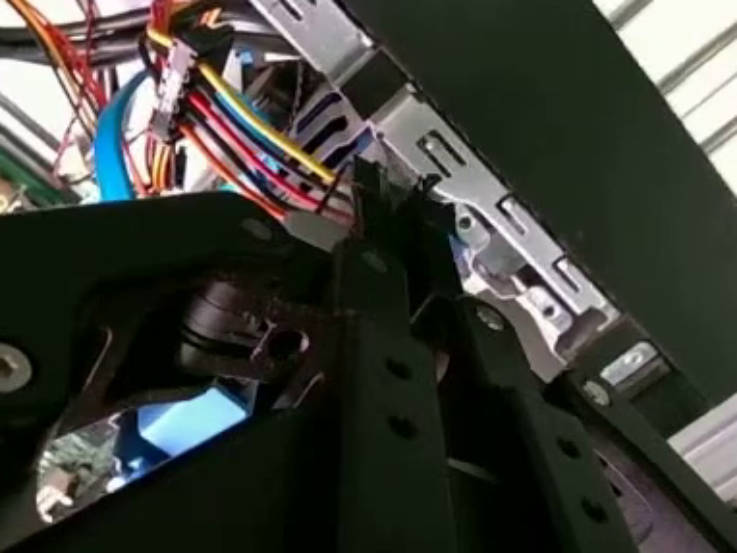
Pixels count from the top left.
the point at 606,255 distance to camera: 17.8 cm
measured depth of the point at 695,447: 45.0 cm
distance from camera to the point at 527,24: 15.0 cm
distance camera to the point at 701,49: 33.7 cm
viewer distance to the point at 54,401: 6.8 cm
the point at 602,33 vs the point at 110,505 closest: the point at 110,505
